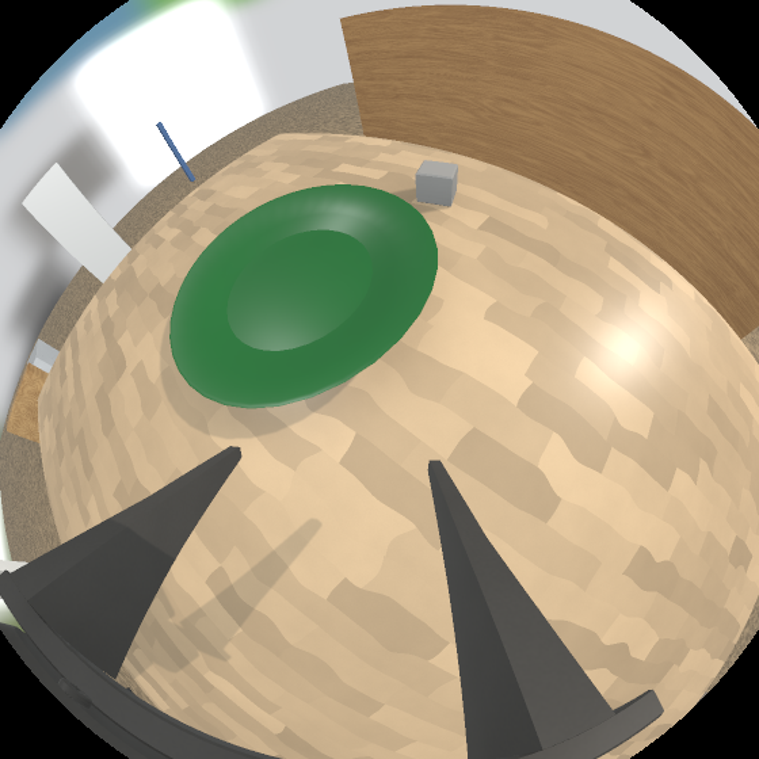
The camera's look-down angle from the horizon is 67 degrees.
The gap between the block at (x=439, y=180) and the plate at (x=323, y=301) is 1.2 inches.
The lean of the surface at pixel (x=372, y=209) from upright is 61 degrees.
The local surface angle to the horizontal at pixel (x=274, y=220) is 28 degrees.
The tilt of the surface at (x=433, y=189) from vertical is 0 degrees.
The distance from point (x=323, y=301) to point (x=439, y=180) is 5.7 inches.
